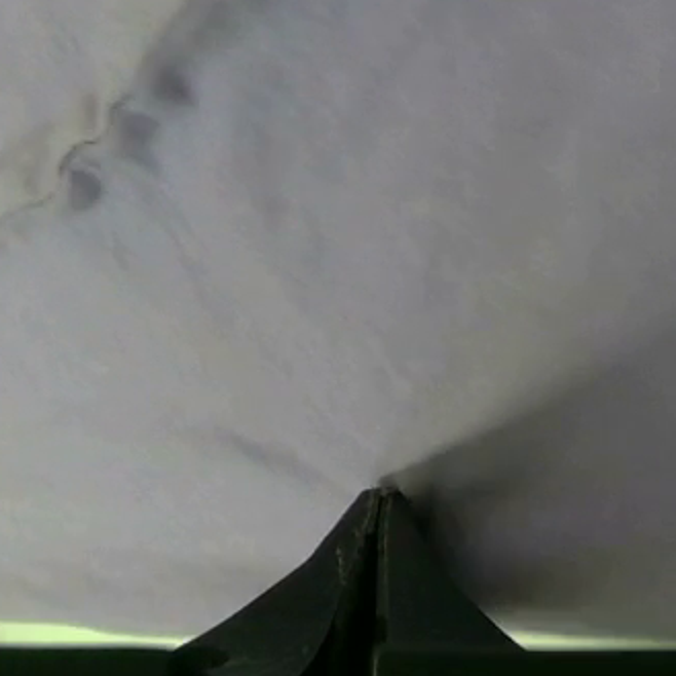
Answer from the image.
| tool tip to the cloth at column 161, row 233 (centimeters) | 6 |
